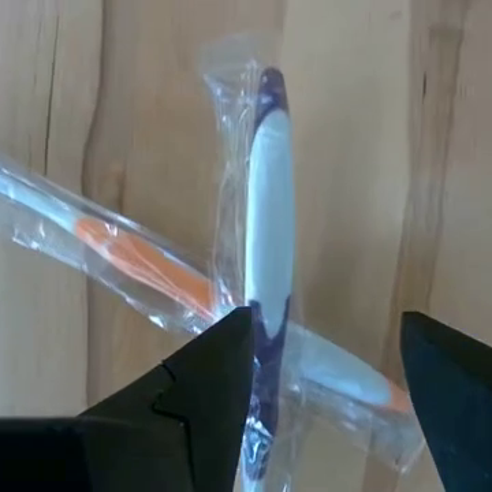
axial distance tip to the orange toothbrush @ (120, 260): 3.0cm
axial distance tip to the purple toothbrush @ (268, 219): 1.7cm
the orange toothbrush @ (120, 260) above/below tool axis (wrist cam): up: 0.6cm
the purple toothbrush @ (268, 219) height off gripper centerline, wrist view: up: 2.3cm
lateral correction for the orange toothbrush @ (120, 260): left
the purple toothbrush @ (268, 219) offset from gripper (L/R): left: 1.5cm
